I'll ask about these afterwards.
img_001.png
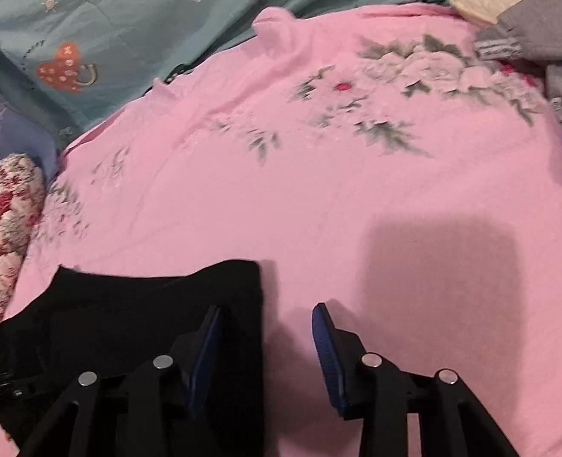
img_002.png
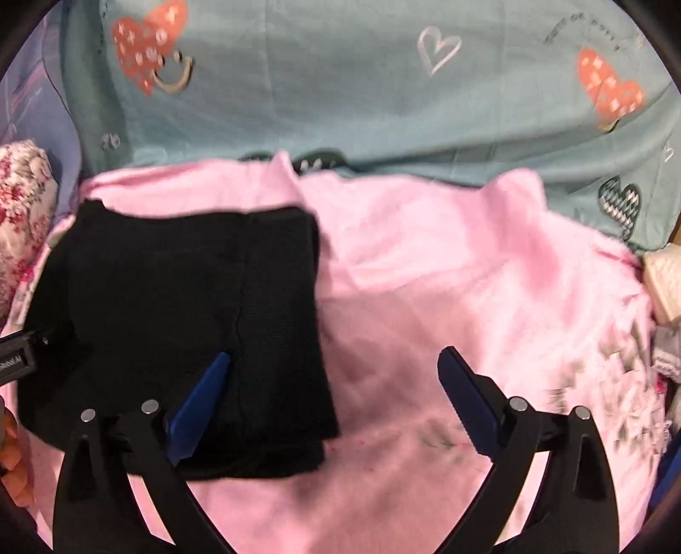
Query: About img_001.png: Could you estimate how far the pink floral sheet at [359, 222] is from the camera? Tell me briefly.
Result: Estimated at 154 millimeters.
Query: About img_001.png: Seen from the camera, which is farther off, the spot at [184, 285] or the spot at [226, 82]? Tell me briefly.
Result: It would be the spot at [226, 82].
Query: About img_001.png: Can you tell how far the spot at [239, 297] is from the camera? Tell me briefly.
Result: 141 millimeters.
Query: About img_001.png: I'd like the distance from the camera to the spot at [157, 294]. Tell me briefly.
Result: Roughly 161 millimeters from the viewpoint.
